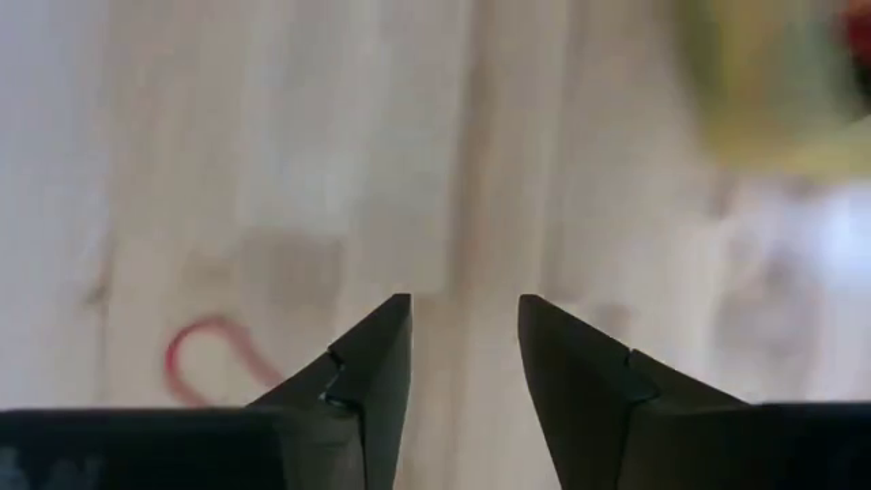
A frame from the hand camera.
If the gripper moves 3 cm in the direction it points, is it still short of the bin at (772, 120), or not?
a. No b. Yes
b. Yes
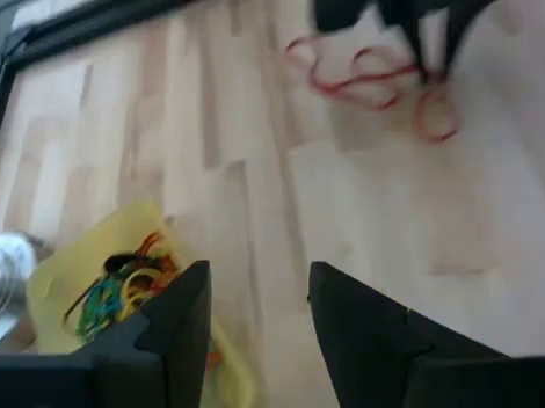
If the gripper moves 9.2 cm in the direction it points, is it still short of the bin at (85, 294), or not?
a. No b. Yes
b. Yes
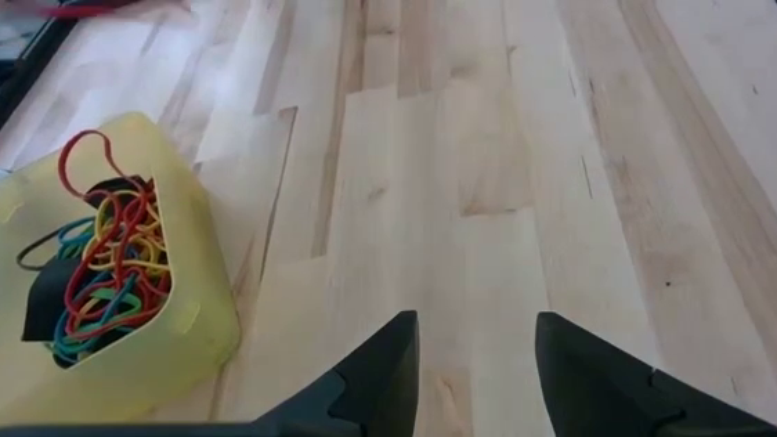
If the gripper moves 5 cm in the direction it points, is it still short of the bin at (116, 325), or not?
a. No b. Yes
b. Yes
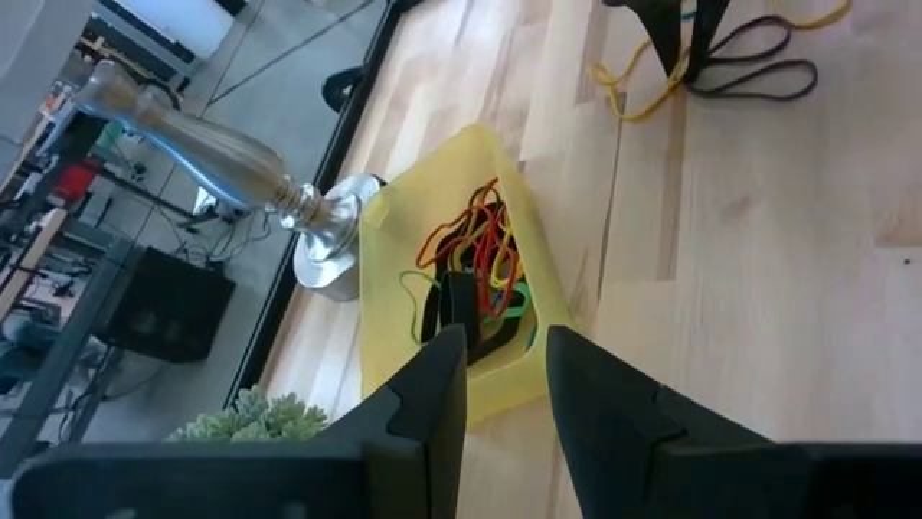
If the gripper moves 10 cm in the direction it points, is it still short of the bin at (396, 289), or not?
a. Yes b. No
a. Yes
